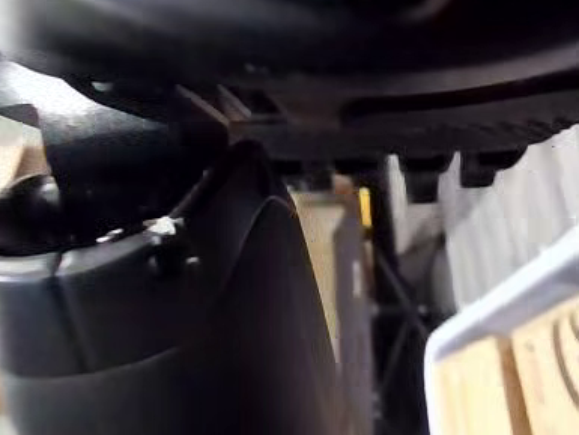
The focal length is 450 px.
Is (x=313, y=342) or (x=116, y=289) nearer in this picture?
(x=116, y=289)

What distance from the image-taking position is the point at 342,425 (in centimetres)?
9.2

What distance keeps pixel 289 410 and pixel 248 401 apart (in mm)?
11

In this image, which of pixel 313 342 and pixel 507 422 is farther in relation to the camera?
pixel 507 422

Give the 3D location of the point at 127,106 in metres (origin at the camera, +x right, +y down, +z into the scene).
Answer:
(-0.022, -0.016, 0.067)

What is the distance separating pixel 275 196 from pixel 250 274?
1.5 cm

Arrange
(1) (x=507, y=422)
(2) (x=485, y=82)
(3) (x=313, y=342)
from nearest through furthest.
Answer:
(2) (x=485, y=82), (3) (x=313, y=342), (1) (x=507, y=422)

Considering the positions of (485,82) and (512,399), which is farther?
(512,399)

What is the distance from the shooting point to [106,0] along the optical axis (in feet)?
0.18

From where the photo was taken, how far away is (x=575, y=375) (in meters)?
0.27

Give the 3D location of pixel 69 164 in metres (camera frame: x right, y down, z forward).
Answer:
(-0.031, -0.008, 0.070)

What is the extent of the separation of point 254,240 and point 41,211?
0.102 feet

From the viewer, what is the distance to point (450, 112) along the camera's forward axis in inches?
2.58

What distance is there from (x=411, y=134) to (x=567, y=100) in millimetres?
23

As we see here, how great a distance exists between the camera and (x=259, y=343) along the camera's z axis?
6.7 cm

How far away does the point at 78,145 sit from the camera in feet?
0.23

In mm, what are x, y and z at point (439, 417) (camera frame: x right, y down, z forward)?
(139, 185, 404)

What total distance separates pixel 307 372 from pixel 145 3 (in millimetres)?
59

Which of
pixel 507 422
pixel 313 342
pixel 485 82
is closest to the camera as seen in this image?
pixel 485 82

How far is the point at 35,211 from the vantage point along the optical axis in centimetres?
7.0

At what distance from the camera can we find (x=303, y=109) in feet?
0.22

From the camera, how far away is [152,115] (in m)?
0.07

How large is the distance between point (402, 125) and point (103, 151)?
0.146 ft
